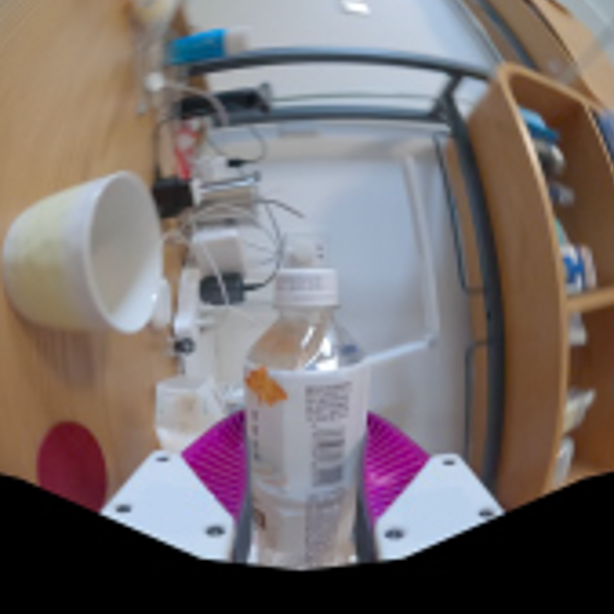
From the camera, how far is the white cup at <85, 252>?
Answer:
approximately 10.8 centimetres
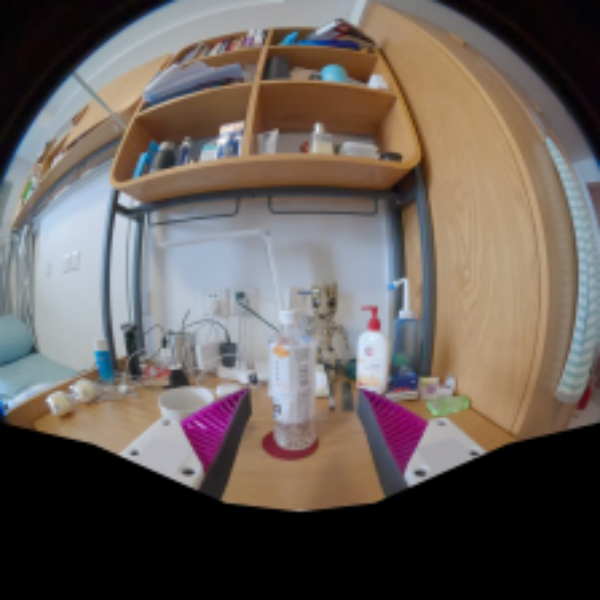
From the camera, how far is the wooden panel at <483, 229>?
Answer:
approximately 31.4 centimetres
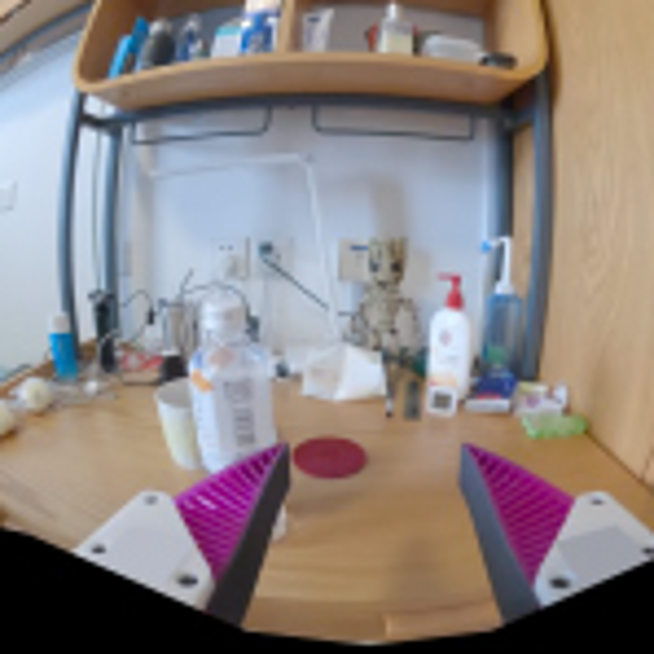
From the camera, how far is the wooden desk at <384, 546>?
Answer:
approximately 28.9 centimetres
